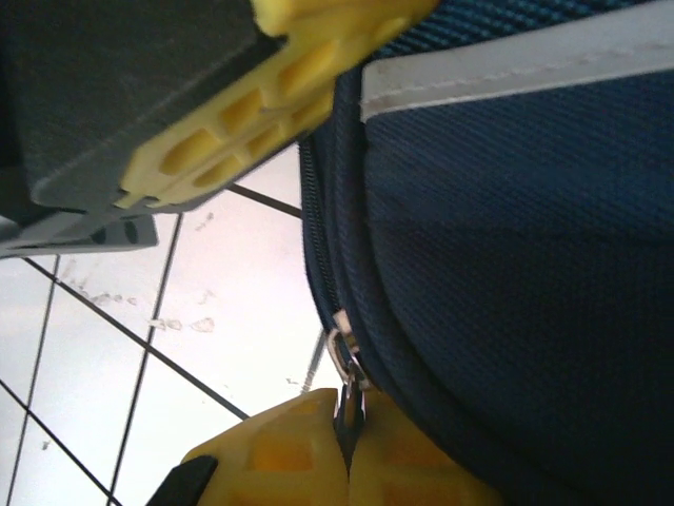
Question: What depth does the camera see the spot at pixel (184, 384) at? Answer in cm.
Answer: The depth is 21.5 cm.

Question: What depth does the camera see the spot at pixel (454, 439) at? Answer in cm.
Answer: The depth is 6.5 cm.

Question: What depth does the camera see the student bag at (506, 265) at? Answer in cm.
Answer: The depth is 6.0 cm.

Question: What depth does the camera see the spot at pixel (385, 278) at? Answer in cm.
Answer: The depth is 6.9 cm.

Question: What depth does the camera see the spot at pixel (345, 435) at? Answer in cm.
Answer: The depth is 6.9 cm.

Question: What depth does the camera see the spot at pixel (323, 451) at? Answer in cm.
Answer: The depth is 6.4 cm.

